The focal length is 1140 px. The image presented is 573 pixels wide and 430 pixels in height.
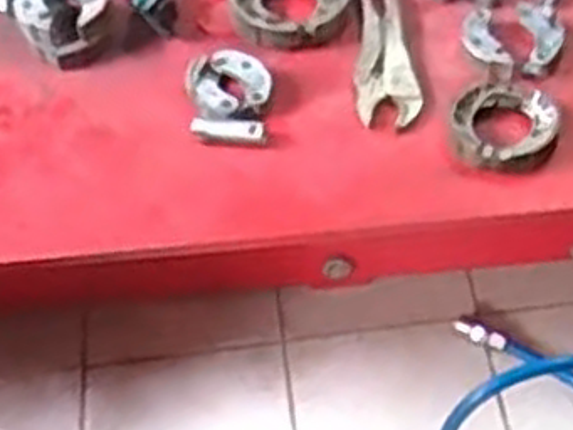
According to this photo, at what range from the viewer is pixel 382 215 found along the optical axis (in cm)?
102.8

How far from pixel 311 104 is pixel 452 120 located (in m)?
0.142

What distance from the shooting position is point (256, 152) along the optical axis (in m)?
1.089

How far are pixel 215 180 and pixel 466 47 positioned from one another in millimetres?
290

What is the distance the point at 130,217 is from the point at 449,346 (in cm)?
33.6

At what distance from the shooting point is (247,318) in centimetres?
117.9

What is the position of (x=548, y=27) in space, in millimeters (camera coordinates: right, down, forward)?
(264, -188, 1147)

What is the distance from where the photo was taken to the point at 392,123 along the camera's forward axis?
3.619ft

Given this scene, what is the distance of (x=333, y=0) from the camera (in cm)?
122.6

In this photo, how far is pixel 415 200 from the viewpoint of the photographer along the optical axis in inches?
40.70

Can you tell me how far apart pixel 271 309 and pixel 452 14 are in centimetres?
35.9

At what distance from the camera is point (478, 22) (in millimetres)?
1180

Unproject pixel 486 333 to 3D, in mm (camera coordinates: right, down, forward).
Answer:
(200, 118, 1124)

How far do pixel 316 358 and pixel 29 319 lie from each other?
0.954 ft

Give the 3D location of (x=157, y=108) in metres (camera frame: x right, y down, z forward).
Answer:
(-0.124, -0.102, 1.145)

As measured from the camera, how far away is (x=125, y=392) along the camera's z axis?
1148 mm

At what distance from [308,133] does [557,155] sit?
0.236 meters

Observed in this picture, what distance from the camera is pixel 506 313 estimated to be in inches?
45.88
